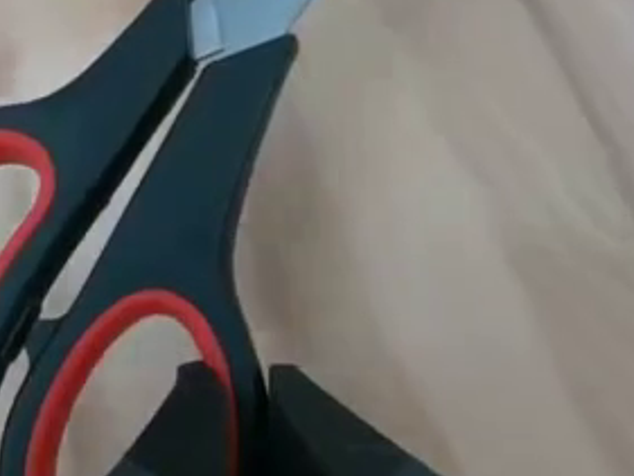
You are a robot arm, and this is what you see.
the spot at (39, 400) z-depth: 3.8 in
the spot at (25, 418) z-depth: 3.8 in
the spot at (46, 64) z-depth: 6.5 in
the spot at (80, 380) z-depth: 3.9 in
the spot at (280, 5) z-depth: 4.7 in
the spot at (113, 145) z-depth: 4.3 in
